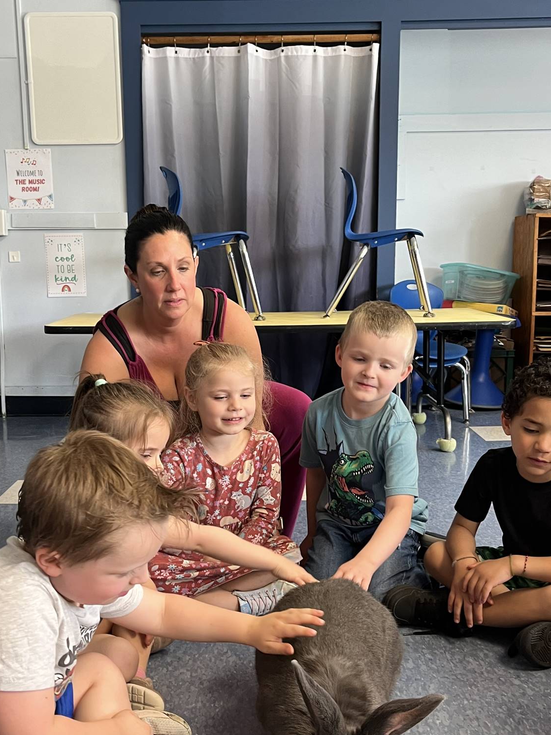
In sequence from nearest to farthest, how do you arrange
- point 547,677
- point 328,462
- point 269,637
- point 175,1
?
1. point 269,637
2. point 547,677
3. point 328,462
4. point 175,1

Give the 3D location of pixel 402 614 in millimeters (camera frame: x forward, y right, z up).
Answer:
(1525, 270, -527)

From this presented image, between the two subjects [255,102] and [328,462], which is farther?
[255,102]

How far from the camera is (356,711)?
0.95 metres

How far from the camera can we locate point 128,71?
3.70 meters

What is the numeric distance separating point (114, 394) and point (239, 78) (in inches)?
112

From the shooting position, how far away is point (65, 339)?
12.5 ft

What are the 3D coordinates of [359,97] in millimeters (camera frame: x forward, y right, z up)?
(3812, 427, 1380)

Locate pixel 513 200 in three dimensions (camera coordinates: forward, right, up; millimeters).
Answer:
(4603, 1476, 1032)

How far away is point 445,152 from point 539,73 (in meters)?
0.71

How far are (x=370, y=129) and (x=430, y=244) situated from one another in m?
1.10

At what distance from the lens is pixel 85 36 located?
12.0ft

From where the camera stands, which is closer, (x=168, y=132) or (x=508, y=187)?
(x=168, y=132)

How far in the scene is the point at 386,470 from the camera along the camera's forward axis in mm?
1545

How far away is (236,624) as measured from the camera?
1037 millimetres

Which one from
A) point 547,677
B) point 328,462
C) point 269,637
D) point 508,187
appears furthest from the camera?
point 508,187

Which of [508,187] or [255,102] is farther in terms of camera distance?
[508,187]

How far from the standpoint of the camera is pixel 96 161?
3.74 m

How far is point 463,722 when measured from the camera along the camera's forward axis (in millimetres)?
1201

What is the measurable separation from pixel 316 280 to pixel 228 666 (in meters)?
2.72

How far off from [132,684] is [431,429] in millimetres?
2425

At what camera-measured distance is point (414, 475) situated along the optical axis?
152cm

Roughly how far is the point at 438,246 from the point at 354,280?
3.41 ft
